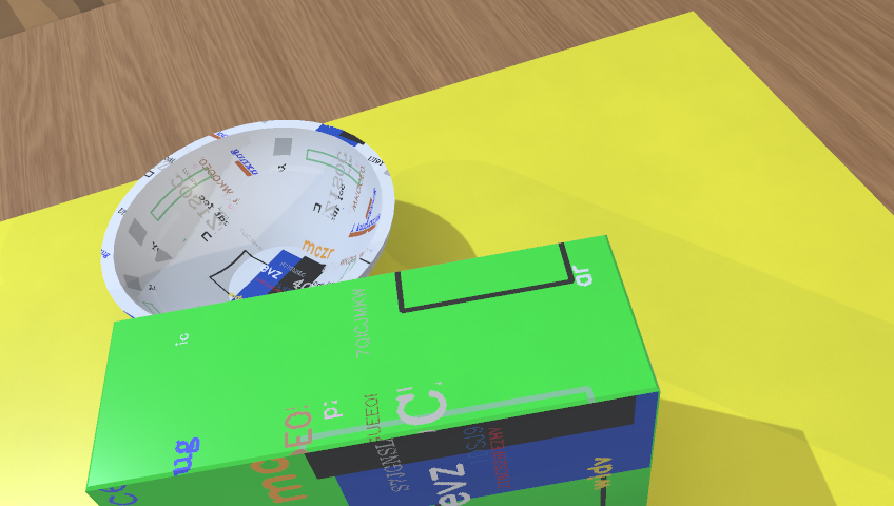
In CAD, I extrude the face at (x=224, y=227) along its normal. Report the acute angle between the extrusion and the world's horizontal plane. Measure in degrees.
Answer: 46°
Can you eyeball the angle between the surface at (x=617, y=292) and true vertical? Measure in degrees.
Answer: 89°
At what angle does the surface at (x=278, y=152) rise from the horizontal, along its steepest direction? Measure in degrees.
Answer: 60°
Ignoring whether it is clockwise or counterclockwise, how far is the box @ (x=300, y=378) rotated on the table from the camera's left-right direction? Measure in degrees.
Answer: 7°
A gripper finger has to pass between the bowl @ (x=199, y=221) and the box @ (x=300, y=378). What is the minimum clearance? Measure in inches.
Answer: 0.6 inches
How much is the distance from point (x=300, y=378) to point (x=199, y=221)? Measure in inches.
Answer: 5.8 inches
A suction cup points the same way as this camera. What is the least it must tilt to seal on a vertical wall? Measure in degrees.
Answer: 48°
